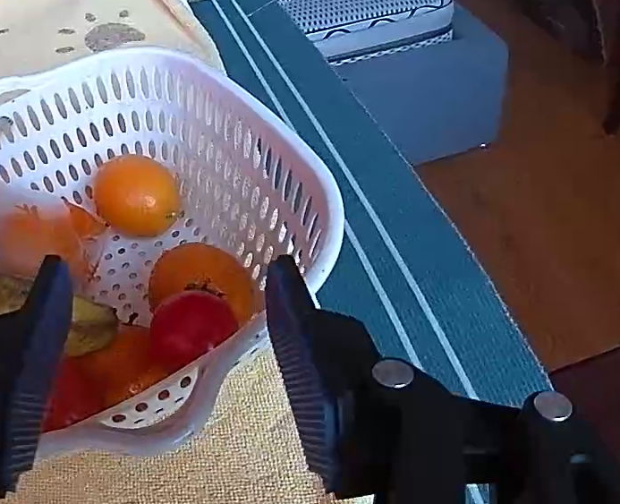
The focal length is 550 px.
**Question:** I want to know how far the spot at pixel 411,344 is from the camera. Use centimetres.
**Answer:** roughly 22.1 cm

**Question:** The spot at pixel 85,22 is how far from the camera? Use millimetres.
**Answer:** roughly 366 mm

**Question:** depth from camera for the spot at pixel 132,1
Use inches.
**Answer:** roughly 15.3 in

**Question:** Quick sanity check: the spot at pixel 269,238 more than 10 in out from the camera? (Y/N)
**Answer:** N

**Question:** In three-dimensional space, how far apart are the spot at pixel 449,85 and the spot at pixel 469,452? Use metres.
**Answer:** roughly 1.204 m

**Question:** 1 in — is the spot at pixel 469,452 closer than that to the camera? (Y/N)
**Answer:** N

